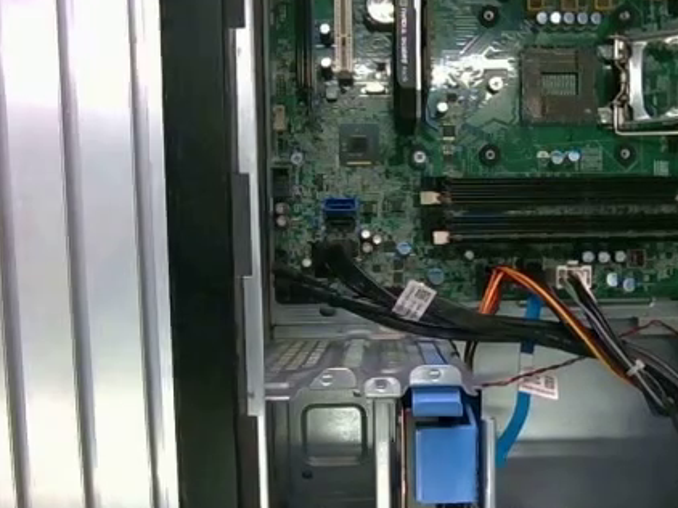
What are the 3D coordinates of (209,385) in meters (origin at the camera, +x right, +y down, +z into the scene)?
(-0.040, 0.041, 0.199)

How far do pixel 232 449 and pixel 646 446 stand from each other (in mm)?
277

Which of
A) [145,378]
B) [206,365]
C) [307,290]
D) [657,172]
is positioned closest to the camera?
[206,365]

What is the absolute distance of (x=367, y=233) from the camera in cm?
34.3

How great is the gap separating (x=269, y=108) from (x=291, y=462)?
20.0cm

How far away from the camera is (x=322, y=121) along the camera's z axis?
1.165 ft

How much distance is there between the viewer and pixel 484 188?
34.5 centimetres

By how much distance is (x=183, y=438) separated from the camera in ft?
0.655

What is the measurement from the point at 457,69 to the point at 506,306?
13.3 cm

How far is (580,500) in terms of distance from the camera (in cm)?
36.4

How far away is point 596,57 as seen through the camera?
34.4 centimetres

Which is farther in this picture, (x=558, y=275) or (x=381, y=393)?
(x=558, y=275)

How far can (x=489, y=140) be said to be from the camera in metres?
0.351

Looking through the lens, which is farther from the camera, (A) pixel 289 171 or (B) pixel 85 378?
(B) pixel 85 378

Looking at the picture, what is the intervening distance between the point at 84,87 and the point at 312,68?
136 millimetres

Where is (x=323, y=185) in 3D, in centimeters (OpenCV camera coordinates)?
(-0.8, -3.7, 35.6)

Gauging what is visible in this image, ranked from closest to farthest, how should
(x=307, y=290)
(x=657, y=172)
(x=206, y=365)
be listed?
1. (x=206, y=365)
2. (x=307, y=290)
3. (x=657, y=172)

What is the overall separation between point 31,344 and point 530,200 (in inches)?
11.77

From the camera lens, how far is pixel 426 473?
211 millimetres

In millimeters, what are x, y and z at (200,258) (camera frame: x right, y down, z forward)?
(-42, 1, 200)

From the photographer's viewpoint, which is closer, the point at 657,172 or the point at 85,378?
the point at 657,172

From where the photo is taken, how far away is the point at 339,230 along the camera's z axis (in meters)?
0.353

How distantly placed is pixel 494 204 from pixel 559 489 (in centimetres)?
17.7
